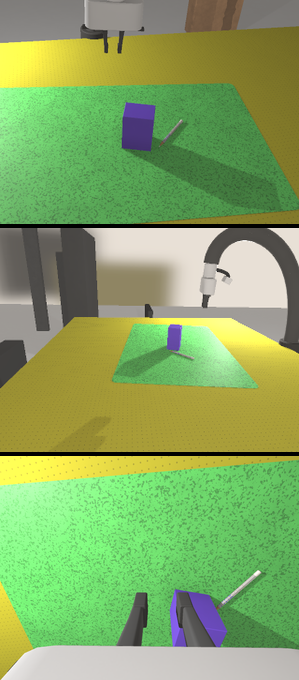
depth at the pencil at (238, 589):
291 mm
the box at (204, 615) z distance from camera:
245 mm
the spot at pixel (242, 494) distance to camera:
236 mm
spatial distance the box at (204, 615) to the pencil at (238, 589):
96 mm
